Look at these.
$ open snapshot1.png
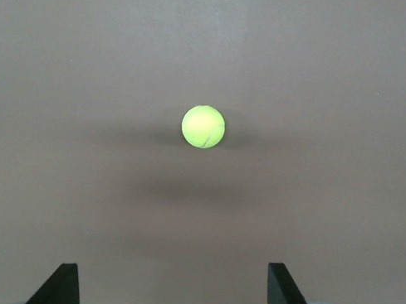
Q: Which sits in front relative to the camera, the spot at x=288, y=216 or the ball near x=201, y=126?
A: the ball near x=201, y=126
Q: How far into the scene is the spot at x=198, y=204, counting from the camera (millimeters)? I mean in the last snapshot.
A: 560 millimetres
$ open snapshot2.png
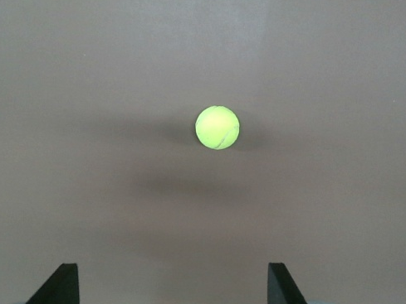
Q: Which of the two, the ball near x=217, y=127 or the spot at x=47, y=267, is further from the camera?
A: the spot at x=47, y=267
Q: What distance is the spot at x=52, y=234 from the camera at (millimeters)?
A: 566 millimetres
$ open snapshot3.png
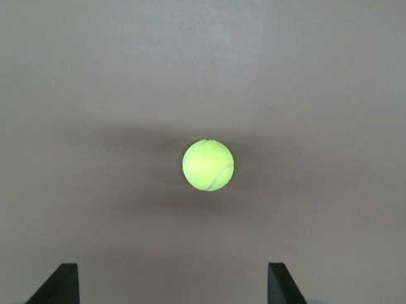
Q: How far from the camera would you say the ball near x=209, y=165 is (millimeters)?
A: 397 millimetres
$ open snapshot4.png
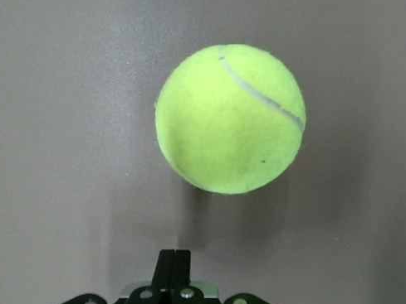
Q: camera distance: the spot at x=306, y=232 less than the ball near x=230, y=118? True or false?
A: false
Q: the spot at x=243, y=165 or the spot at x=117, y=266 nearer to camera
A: the spot at x=243, y=165
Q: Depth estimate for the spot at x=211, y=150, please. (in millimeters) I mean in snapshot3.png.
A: 399 millimetres
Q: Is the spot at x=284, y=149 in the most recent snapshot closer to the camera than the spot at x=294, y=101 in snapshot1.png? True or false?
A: true
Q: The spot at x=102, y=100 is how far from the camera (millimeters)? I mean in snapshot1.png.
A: 512 millimetres
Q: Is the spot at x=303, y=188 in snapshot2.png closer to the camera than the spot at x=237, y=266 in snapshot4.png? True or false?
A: false
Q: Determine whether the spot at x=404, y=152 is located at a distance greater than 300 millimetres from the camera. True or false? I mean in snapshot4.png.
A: false
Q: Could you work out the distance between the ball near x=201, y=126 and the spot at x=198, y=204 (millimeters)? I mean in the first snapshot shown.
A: 155 millimetres
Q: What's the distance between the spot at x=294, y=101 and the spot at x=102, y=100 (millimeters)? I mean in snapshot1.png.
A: 307 millimetres
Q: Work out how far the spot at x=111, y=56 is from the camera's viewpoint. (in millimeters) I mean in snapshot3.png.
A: 412 millimetres
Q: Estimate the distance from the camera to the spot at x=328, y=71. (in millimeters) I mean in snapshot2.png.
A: 496 millimetres
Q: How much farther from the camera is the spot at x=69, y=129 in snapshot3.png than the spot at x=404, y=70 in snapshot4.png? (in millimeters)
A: 261 millimetres
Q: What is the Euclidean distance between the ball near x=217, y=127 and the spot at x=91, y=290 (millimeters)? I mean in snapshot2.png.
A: 396 millimetres
